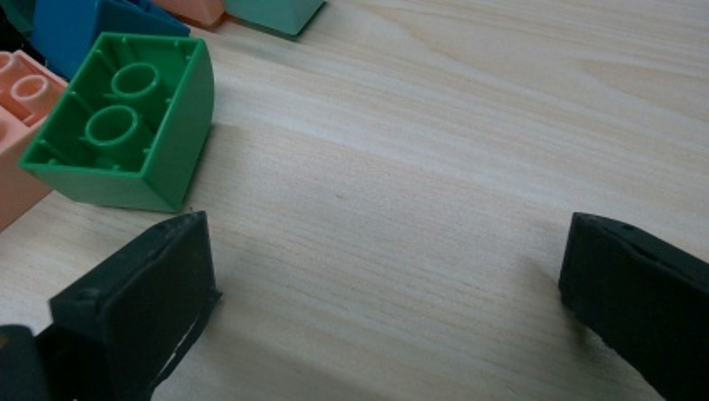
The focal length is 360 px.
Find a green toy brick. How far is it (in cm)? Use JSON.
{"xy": [114, 151], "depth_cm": 9.4}
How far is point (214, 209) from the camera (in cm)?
10.9
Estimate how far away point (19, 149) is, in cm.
9.8
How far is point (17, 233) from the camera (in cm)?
10.6
